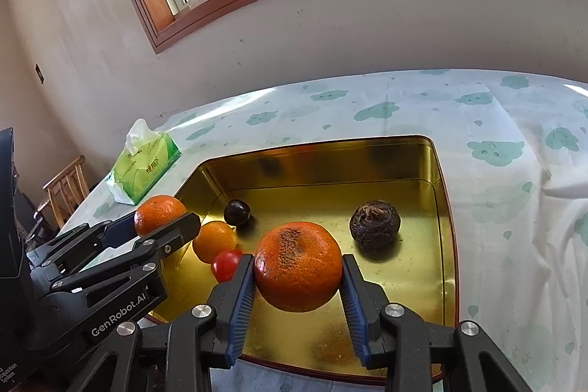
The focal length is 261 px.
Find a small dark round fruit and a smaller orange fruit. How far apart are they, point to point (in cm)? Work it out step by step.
Small dark round fruit: at (237, 212), depth ≈ 24.3 cm
Smaller orange fruit: at (215, 240), depth ≈ 20.8 cm
Gap in the image plane ≈ 2.4 cm
Depth gap = 24.3 - 20.8 = 3.5 cm
Total distance = √(gap in the image plane² + depth gap²) = √(2.4² + 3.5²) = 4.2 cm
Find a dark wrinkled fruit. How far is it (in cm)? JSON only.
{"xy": [375, 223], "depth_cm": 17.5}
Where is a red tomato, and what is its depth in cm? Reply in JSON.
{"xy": [226, 265], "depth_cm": 18.7}
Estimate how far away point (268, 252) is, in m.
0.106
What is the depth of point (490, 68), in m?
0.400
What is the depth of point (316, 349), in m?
0.145
